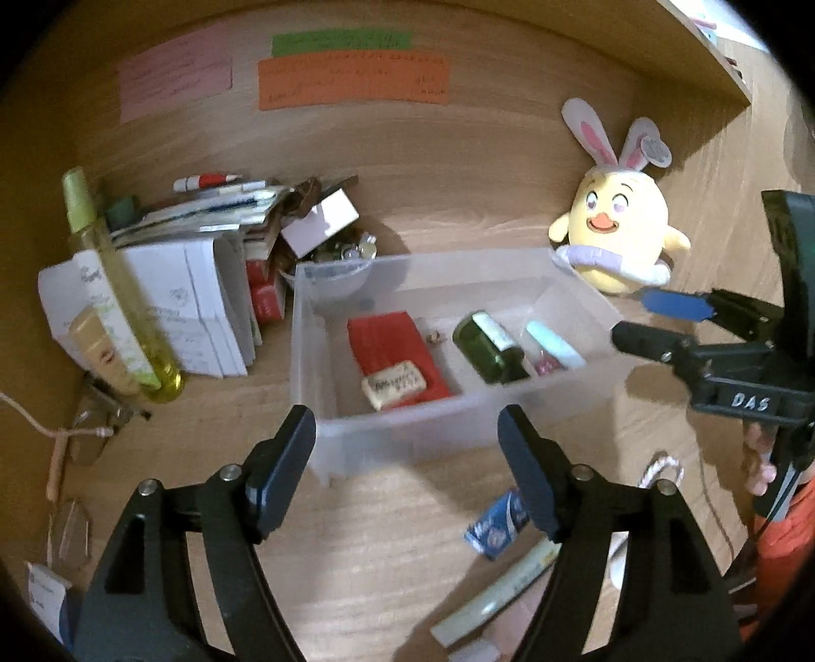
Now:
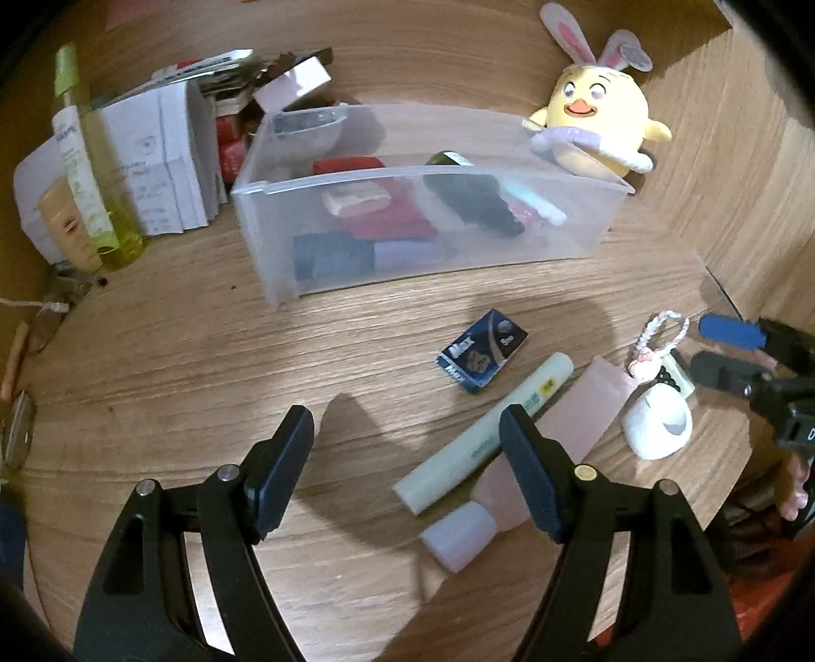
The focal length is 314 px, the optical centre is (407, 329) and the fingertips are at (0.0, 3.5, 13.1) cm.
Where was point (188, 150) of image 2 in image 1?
[223, 312]
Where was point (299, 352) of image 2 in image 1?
[351, 528]
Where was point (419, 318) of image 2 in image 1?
[451, 497]
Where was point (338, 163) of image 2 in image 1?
[372, 325]
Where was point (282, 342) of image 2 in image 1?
[335, 519]
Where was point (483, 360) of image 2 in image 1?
[500, 535]
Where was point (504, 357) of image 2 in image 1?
[516, 532]
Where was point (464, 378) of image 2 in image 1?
[485, 551]
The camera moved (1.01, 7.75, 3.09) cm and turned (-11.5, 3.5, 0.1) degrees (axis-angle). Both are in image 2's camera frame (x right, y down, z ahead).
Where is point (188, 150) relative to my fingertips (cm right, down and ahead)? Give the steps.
Same point in image 1: (223, 312)
Lens distortion: too large to triangulate
Depth ≈ 15.9 cm
Right of the camera ≈ -16.0 cm
Down from the camera ≈ -13.1 cm
From the fingertips = (right, down, depth) - fingertips = (-16.0, -13.1, 15.9) - (0.0, 3.5, 13.1) = (-16.0, -16.6, 2.8) cm
Between the fingers? no
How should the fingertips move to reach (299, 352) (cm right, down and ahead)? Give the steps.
Same point in image 1: (351, 528)
Lens distortion: too large to triangulate
Depth ≈ 15.3 cm
Right of the camera ≈ -5.5 cm
Down from the camera ≈ 1.2 cm
From the fingertips = (right, down, depth) - fingertips = (-5.5, 1.2, 15.3) - (0.0, 3.5, 13.1) = (-5.5, -2.3, 2.2) cm
Between the fingers? no
